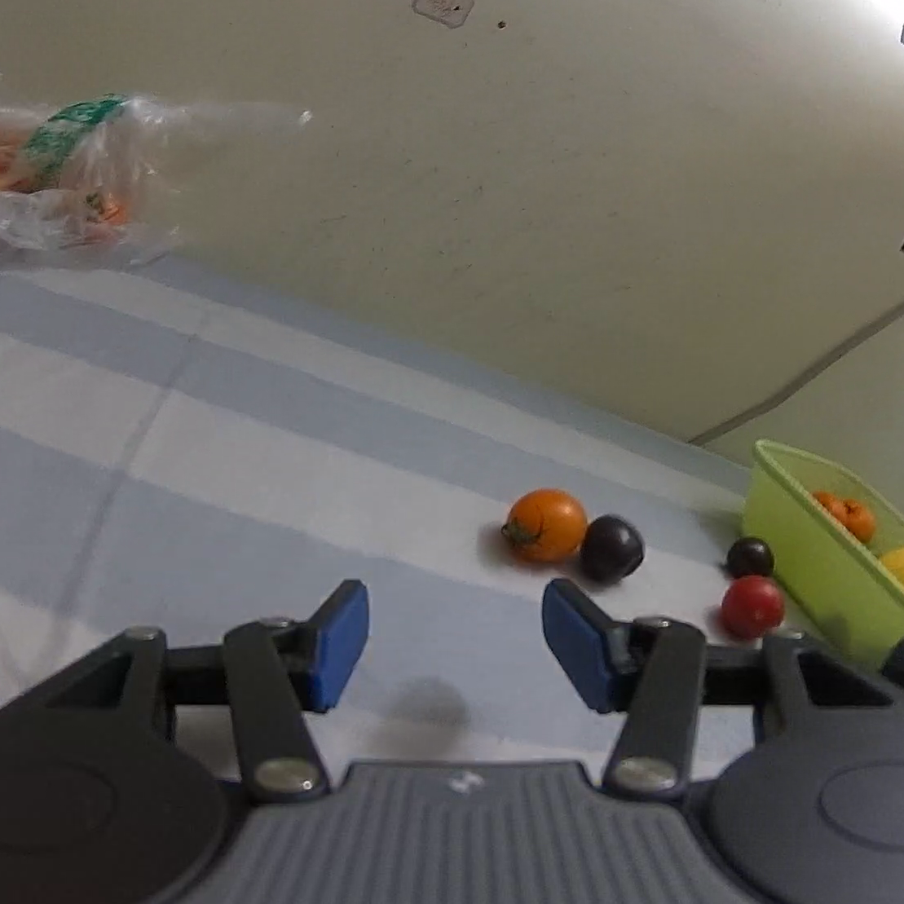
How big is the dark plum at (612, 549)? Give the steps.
Physical span: about 2.8 cm
Endpoints: (600, 585), (624, 519)
Span in pixels = sqrt((624 - 600)^2 + (585 - 519)^2) = 70 px
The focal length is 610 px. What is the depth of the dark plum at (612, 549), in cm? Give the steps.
Depth = focal length * physical span / span in pixels = 610 * 2.8 / 70 = 24.4 cm
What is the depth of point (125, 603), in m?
0.139
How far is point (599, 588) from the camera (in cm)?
23.7
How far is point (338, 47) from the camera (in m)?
0.302
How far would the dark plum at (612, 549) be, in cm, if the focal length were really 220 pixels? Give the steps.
Depth = focal length * physical span / span in pixels = 220 * 2.8 / 70 = 8.8 cm
